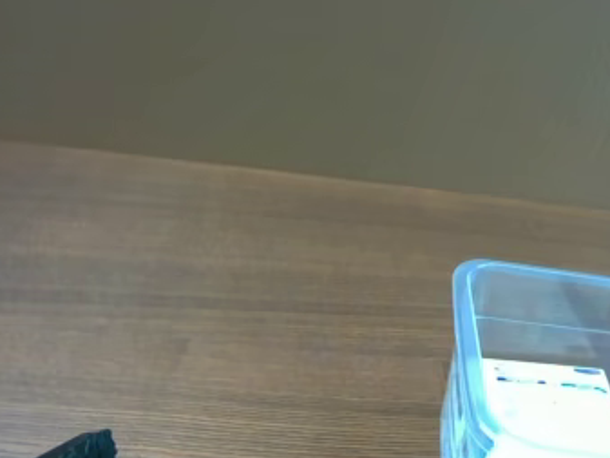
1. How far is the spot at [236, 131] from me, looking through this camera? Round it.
Looks like 61 cm.
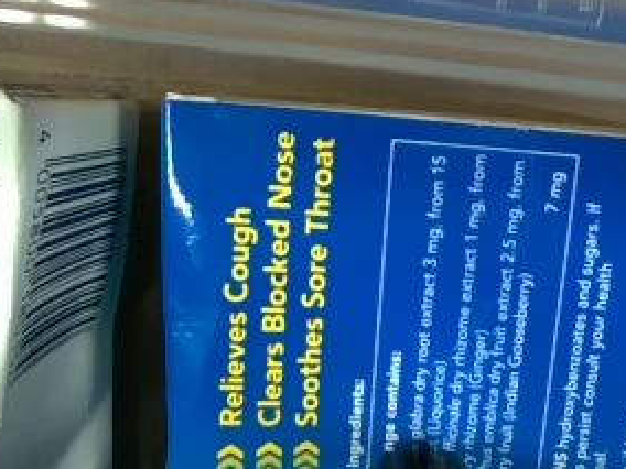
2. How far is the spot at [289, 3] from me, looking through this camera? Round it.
Looks like 12 cm.
